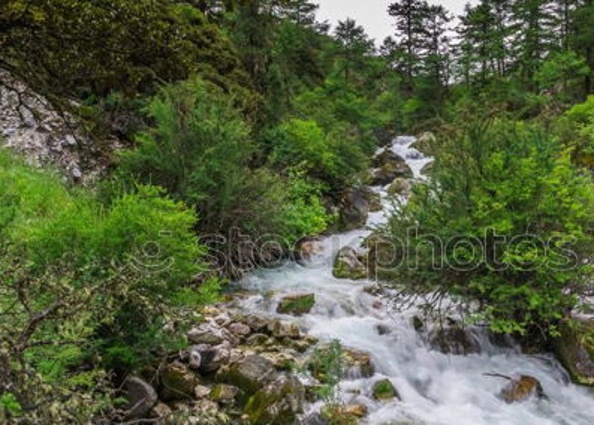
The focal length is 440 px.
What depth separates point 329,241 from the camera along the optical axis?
52.9 ft

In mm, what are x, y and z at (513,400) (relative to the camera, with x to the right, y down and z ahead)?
(3644, 3147, 6593)

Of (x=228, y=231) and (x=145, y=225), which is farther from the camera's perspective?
(x=228, y=231)

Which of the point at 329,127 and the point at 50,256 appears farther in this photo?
the point at 329,127

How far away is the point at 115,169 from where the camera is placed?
40.4 ft

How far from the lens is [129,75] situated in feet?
9.27

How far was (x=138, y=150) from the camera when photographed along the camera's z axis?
12.3 meters

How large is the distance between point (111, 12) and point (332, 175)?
54.8ft

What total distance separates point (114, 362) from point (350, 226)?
1335 centimetres

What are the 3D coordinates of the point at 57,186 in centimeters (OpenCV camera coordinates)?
(-559, -54, 1137)

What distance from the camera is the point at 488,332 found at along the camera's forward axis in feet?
27.2

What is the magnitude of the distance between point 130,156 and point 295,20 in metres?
27.4

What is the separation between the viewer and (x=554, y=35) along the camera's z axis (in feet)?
102

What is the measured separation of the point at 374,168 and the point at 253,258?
52.8 ft

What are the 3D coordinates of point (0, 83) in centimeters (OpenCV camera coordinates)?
(-158, -68, 270)

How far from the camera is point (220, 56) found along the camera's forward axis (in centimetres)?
1779

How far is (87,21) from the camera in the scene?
2.65 meters

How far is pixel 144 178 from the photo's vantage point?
12.2 metres

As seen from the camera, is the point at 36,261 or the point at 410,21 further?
the point at 410,21

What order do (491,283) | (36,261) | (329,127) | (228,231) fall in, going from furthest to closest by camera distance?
1. (329,127)
2. (228,231)
3. (491,283)
4. (36,261)

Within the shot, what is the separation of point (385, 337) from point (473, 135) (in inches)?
171

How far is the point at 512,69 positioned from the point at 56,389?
1559 inches

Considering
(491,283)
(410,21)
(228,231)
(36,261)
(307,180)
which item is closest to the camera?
(36,261)
